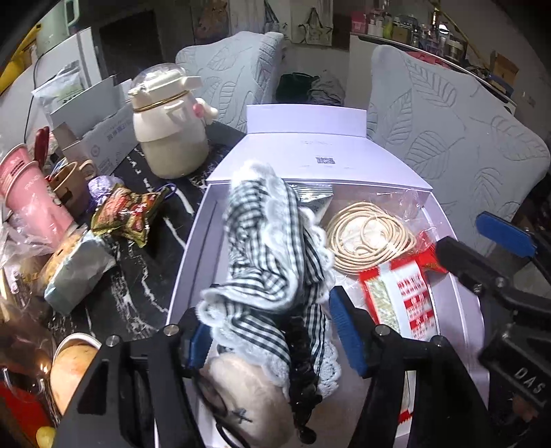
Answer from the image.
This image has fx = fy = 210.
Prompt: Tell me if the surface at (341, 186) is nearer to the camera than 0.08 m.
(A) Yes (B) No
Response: B

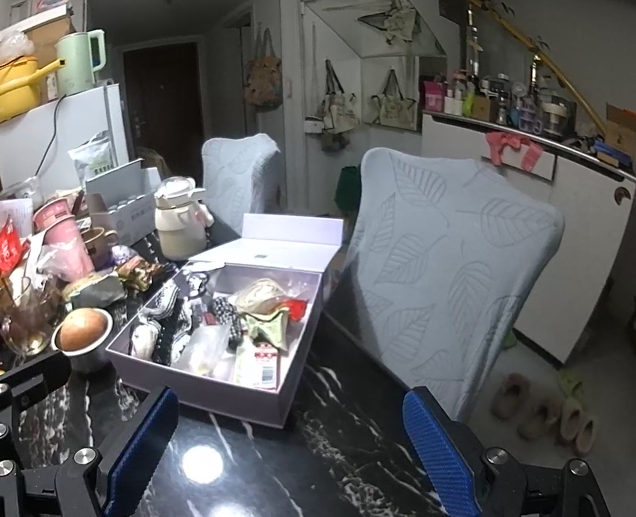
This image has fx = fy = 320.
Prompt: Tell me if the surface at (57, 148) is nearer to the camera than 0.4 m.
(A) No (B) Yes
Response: A

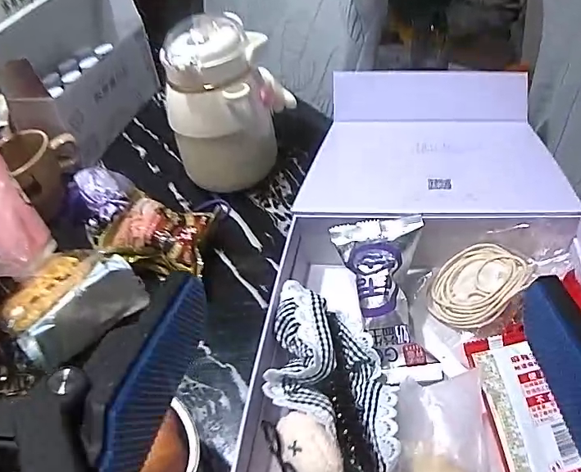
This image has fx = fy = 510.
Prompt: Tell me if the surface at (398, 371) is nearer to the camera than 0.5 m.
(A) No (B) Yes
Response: B

